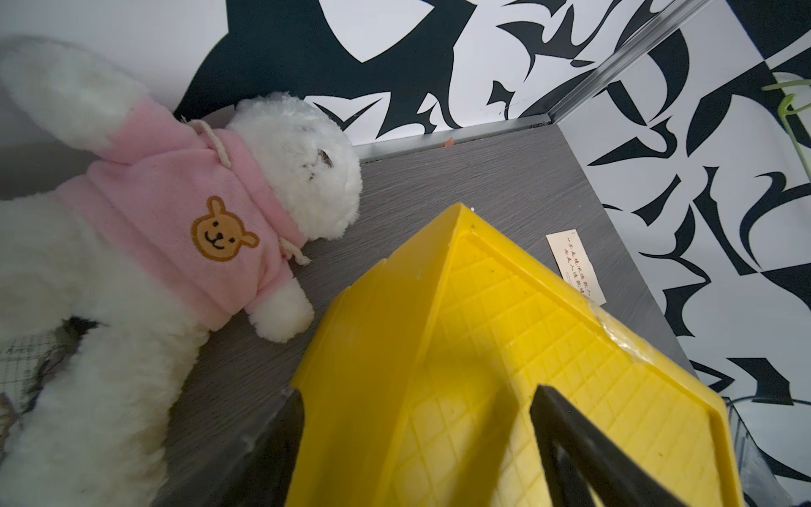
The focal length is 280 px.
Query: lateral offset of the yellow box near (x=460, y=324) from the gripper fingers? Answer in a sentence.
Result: The arm's lateral step to align the jaws with the yellow box is 0.016 m to the right.
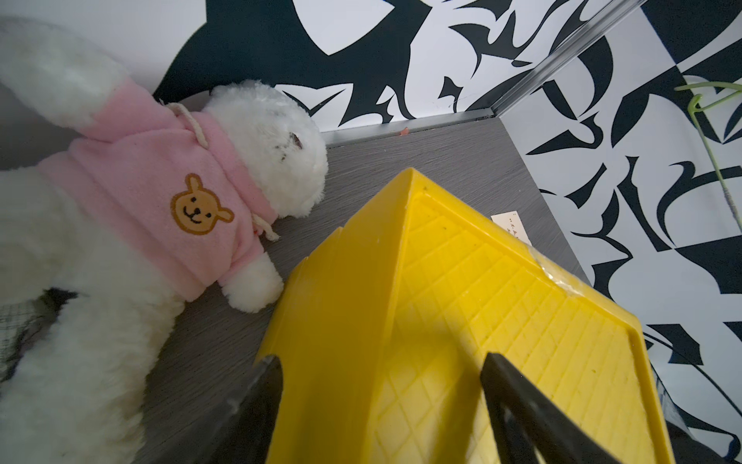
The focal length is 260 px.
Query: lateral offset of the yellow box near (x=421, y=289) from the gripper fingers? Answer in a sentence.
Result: The arm's lateral step to align the jaws with the yellow box is 0.016 m to the right.
